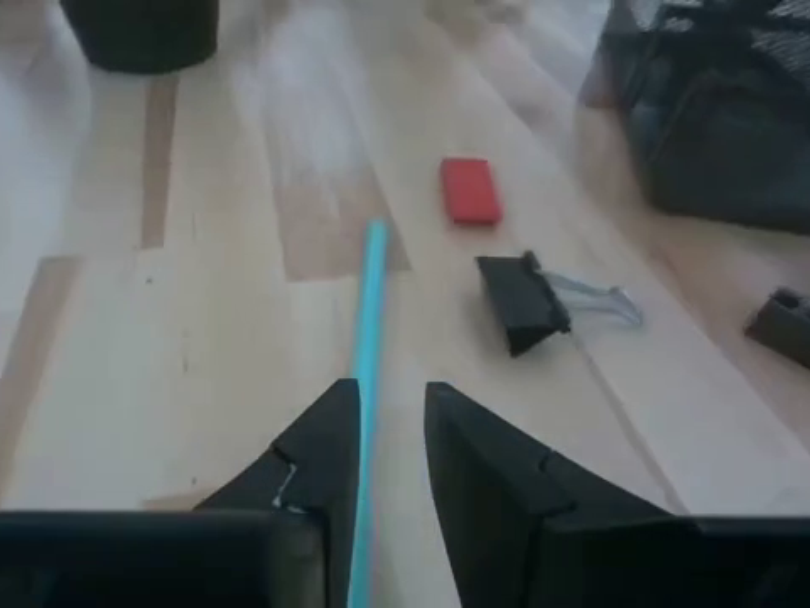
alignment move for the small red block?
Answer:
Right 4.1cm, up 1.7cm
Along the approach direction, how far must the gripper still advance to reach the small red block?
Answer:
Around 12.4cm
